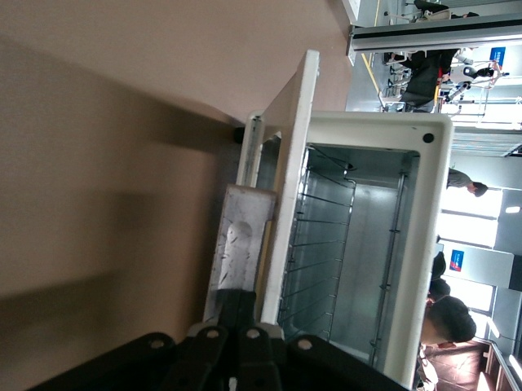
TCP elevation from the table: 12.6 cm.
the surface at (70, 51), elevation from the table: 0.0 cm.
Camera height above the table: 19.9 cm.
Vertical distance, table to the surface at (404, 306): 19.3 cm.
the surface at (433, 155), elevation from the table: 19.6 cm.
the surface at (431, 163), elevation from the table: 19.5 cm.
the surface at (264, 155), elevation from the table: 5.0 cm.
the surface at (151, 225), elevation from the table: 0.0 cm.
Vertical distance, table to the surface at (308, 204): 6.6 cm.
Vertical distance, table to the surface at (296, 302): 6.0 cm.
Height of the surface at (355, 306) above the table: 12.7 cm.
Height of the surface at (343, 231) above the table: 9.4 cm.
